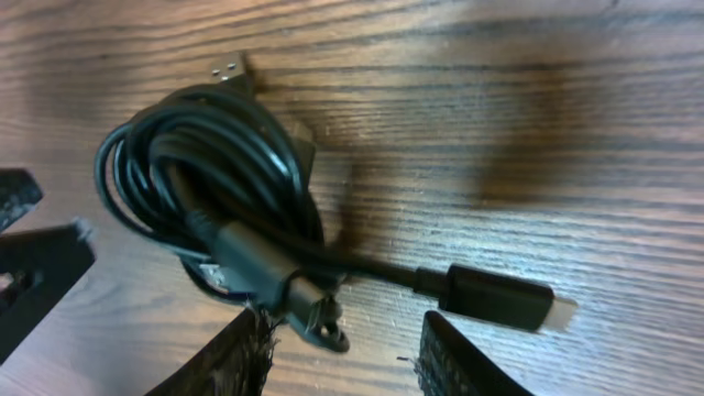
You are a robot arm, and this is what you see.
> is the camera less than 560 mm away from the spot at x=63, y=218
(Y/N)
Y
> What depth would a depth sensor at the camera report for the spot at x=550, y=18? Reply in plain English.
Roughly 91 mm from the viewpoint.
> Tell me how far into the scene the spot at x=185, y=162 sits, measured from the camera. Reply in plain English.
Estimated at 108 mm.
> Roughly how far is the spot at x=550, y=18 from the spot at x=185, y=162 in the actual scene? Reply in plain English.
approx 109 mm
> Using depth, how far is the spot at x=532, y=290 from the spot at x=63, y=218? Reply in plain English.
They're about 276 mm apart.
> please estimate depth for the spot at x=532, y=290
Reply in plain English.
Its depth is about 93 mm.
